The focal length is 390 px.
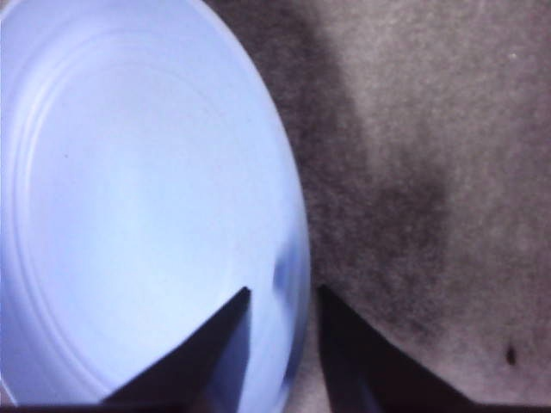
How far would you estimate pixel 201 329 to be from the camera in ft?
0.30

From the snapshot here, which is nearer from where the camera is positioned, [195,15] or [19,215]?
[195,15]

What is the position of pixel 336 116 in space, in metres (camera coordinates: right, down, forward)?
(0.017, -0.028, 0.122)

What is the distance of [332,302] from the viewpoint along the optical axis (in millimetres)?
110

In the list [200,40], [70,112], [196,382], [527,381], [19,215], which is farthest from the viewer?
[19,215]

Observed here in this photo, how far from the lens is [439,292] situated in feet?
0.36

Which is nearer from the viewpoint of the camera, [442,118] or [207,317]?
[442,118]

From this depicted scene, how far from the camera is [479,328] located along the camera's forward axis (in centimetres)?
10.7

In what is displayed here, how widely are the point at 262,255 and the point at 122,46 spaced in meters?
0.10

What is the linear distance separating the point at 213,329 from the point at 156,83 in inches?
3.80

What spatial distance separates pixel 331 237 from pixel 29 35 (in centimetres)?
15.4

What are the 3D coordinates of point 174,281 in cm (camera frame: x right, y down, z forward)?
(-4.1, 2.9, 14.8)

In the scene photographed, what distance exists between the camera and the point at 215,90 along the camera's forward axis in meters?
0.13

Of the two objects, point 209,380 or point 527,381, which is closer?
point 209,380

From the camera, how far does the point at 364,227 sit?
0.12m

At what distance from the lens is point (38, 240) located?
0.633ft

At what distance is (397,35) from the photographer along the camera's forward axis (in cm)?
11.1

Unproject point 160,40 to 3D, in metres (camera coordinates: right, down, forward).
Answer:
(-0.044, -0.060, 0.141)

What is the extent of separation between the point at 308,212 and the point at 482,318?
5.8 centimetres

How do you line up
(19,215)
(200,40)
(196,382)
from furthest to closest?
(19,215) → (200,40) → (196,382)

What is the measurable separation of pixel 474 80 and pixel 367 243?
5.4 cm

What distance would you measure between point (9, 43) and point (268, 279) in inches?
6.06

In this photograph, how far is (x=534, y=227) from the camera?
98mm
